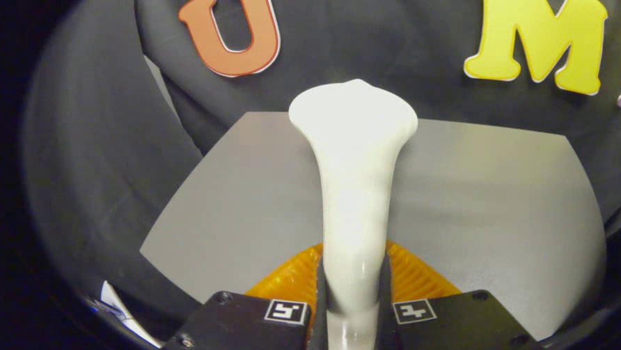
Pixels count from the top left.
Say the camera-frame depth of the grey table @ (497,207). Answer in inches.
5.5

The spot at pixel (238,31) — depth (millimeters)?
392

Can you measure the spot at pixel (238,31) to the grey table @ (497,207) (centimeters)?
58.4

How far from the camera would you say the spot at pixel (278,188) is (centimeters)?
21.7

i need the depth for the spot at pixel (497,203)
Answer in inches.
5.6

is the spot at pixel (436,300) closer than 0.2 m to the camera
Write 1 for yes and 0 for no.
1

